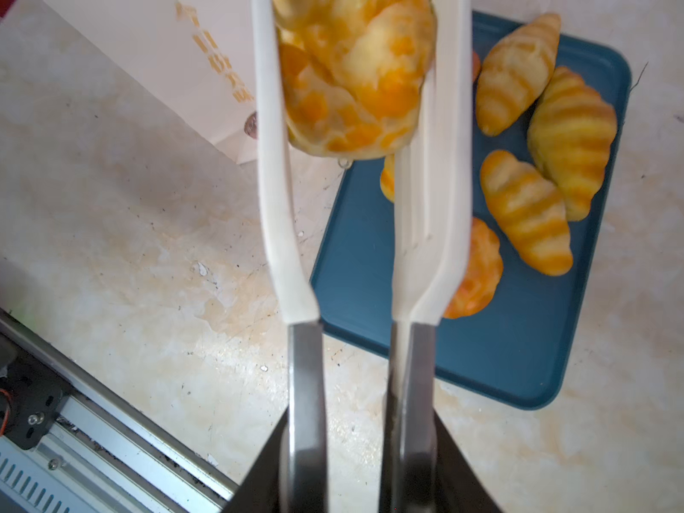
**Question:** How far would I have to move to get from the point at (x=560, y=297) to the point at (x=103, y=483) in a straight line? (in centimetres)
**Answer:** approx. 51.2 cm

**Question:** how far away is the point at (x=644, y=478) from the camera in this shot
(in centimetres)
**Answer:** approx. 27.0 cm

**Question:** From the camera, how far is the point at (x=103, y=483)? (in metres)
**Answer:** approx. 0.319 m

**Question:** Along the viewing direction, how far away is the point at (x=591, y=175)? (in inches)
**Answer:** approx. 10.4 in

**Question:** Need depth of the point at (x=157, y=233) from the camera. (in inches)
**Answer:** approx. 13.6 in

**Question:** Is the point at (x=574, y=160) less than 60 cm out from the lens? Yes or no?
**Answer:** yes

